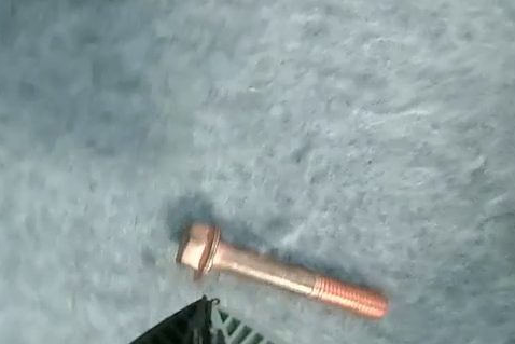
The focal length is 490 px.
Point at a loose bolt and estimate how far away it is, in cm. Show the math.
Location: (276, 272)
Edges: (181, 244), (387, 303)
Span in the image = √((387 - 181)² + (303 - 244)²) = 214 px
True span ≈ 7.7 cm
Distance from the camera = focal length × true span / span in the image = 490 × 7.7 / 214 = 17.6 cm
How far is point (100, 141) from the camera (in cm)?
15.7
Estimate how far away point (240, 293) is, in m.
0.17
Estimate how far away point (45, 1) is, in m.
0.15
